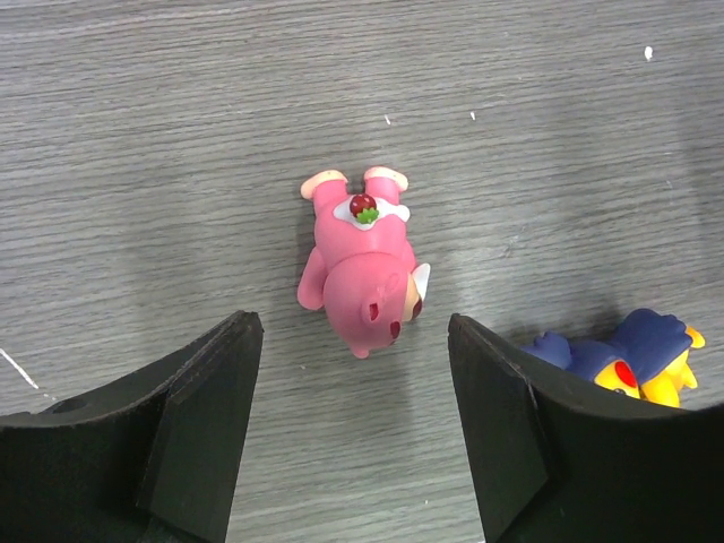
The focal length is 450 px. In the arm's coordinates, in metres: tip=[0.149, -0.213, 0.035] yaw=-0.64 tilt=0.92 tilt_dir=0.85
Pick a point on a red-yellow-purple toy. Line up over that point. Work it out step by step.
Red-yellow-purple toy: pixel (630, 356)
Spot straight below the gripper: (352, 328)
Error right in the image ≈ 0.097 m
Error up in the image ≈ -0.011 m
Image right, in the arm's axes = (cos(yaw), sin(yaw)) = (cos(-0.64), sin(-0.64)) = (0.802, -0.597)
Image up, in the arm's axes = (-sin(yaw), cos(yaw)) = (0.597, 0.802)
Move = error right × image right + error up × image up = 0.097 × (0.802, -0.597) + (-0.011) × (0.597, 0.802) = (0.071, -0.067) m
New position = tip + move = (0.149, -0.213) + (0.071, -0.067) = (0.220, -0.280) m
Distance to move = √(0.071² + (-0.067)²) = 0.098 m
Lined up to begin with (within 0.02 m)? 0.098 ≥ 0.02, so no
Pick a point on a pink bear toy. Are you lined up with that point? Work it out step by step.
Pink bear toy: pixel (360, 270)
Spot straight below the gripper: (352, 328)
Error right in the image ≈ 0.002 m
Error up in the image ≈ 0.019 m
Image right, in the arm's axes = (cos(yaw), sin(yaw)) = (cos(-0.64), sin(-0.64)) = (0.802, -0.597)
Image up, in the arm's axes = (-sin(yaw), cos(yaw)) = (0.597, 0.802)
Move = error right × image right + error up × image up = 0.002 × (0.802, -0.597) + 0.019 × (0.597, 0.802) = (0.013, 0.014) m
New position = tip + move = (0.149, -0.213) + (0.013, 0.014) = (0.162, -0.199) m
Distance to move = √(0.013² + 0.014²) = 0.019 m
Lined up (within 0.02 m)? 0.019 < 0.02, so yes
